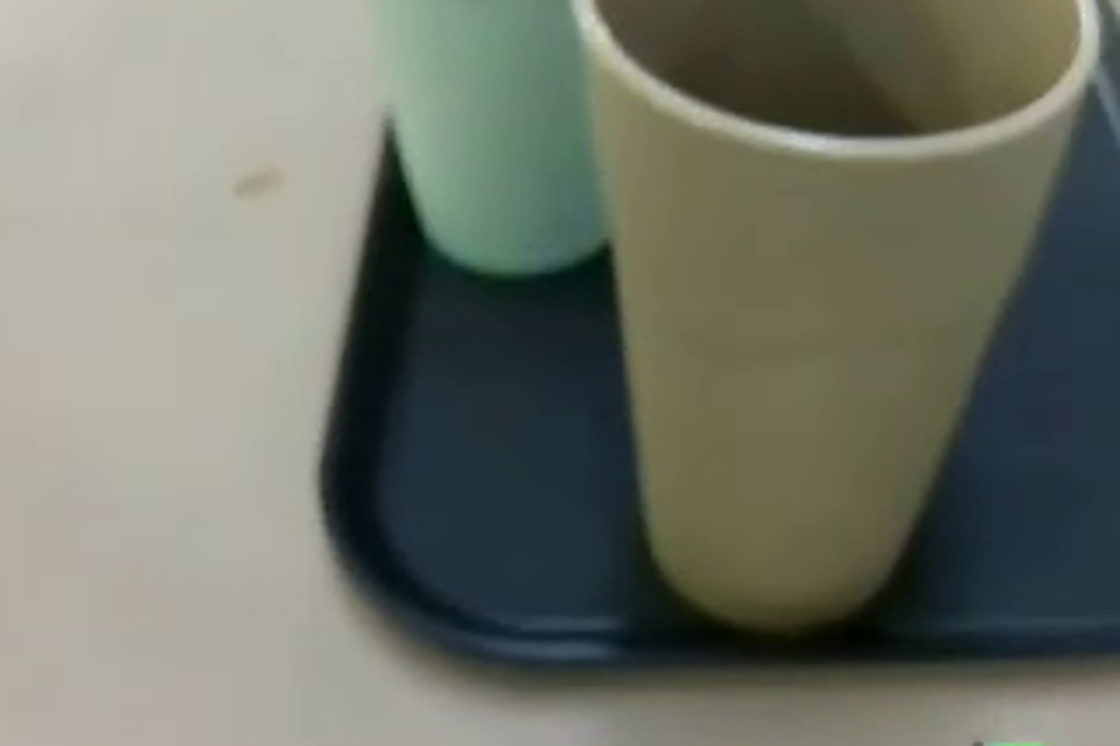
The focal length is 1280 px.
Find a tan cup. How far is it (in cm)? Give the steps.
Pixel: (841, 61)
Edges: (619, 271), (1042, 215)
Span in pixels = √((1042 − 619)² + (271 − 215)²) = 427 px
True span ≈ 7.4 cm
Depth = focal length × true span ÷ span in pixels = 1280 × 7.4 ÷ 427 = 22.2 cm
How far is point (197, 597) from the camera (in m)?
0.32
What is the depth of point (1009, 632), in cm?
28.7
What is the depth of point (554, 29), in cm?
31.0
